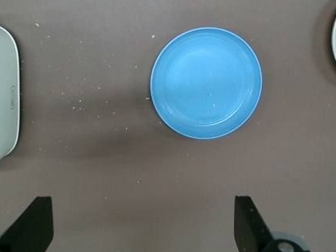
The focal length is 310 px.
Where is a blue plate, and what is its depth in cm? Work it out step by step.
Location: (207, 83)
Edges: (150, 83), (262, 83)
Size in pixels = 262 - 150 = 112 px
Actual size ≈ 20.1 cm
Depth = focal length * actual size / size in pixels = 310 * 20.1 / 112 = 55.6 cm
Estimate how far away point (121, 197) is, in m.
0.58
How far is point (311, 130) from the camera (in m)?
0.60
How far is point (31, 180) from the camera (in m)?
0.56
